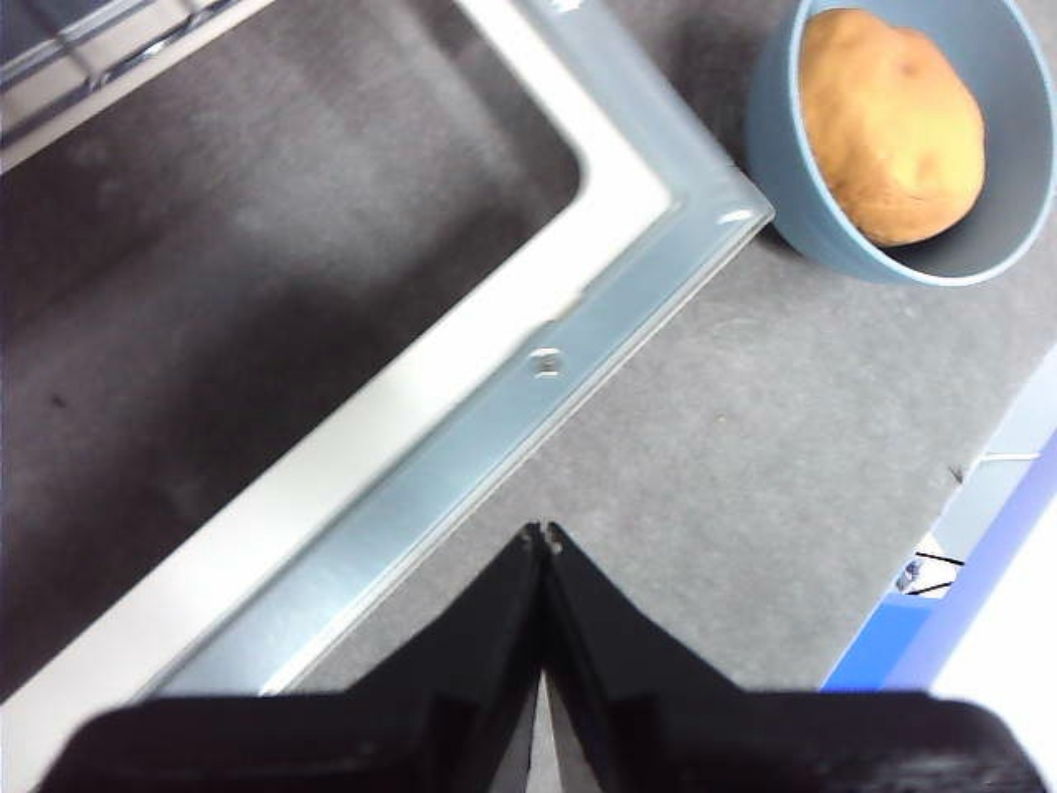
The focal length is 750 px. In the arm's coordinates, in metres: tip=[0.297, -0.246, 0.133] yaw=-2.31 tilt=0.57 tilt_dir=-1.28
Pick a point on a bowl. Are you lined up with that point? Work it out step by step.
Bowl: pixel (985, 37)
Spot straight below the gripper: (447, 544)
Offset right in the image ≈ 0.199 m
Offset up in the image ≈ 0.181 m
Image right, in the arm's axes = (cos(yaw), sin(yaw)) = (cos(-2.31), sin(-2.31)) = (-0.674, -0.739)
Image up, in the arm's axes = (-sin(yaw), cos(yaw)) = (0.739, -0.674)
Move = offset right · image right + offset up · image up = 0.199 · (-0.674, -0.739) + 0.181 · (0.739, -0.674) = (0.000, -0.269) m
New position = tip + move = (0.297, -0.246) + (0.000, -0.269) = (0.297, -0.515) m
Distance to move = √(0.000² + (-0.269)²) = 0.269 m
Lined up (within 0.02 m)? 0.269 ≥ 0.02, so no
